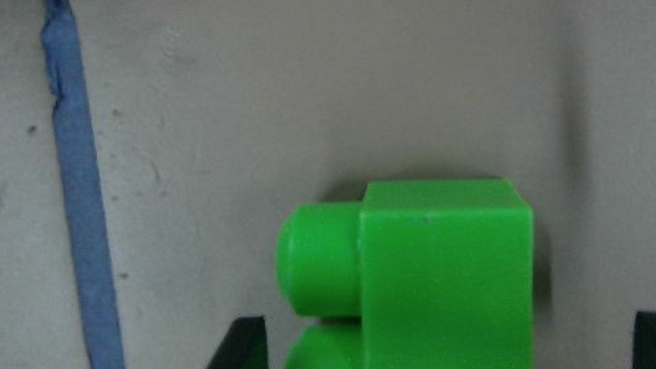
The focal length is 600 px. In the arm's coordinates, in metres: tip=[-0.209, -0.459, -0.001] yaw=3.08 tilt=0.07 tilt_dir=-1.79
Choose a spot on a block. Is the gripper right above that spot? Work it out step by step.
Block: pixel (439, 299)
Spot straight below the gripper: (446, 328)
Offset right in the image ≈ -0.004 m
Offset up in the image ≈ 0.018 m
Image right, in the arm's axes = (cos(yaw), sin(yaw)) = (cos(3.08), sin(3.08)) = (-0.998, 0.062)
Image up, in the arm's axes = (-sin(yaw), cos(yaw)) = (-0.062, -0.998)
Move = offset right · image right + offset up · image up = -0.004 · (-0.998, 0.062) + 0.018 · (-0.062, -0.998) = (0.003, -0.018) m
Goal = tip + move = (-0.209, -0.459) + (0.003, -0.018) = (-0.206, -0.477) m
Distance to move = √(0.003² + (-0.018)²) = 0.018 m
Lined up (within 0.02 m)? 0.018 < 0.02, so yes
